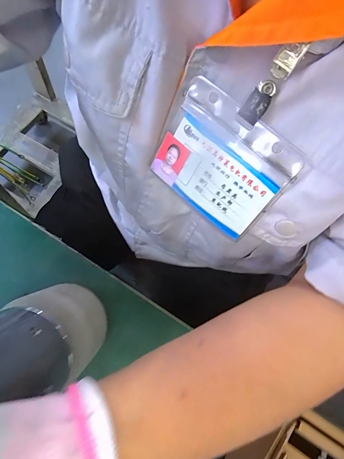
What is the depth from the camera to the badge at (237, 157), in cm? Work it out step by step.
Edges: (184, 95), (294, 180)
Actual span parallel to the image plane ≈ 10.0 cm
Span in pixels = √((294 − 184)² + (180 − 95)²) = 139 px
Focal length ≈ 270 px
Depth = focal length × actual span ÷ span in pixels = 270 × 10.0 ÷ 139 = 19.4 cm
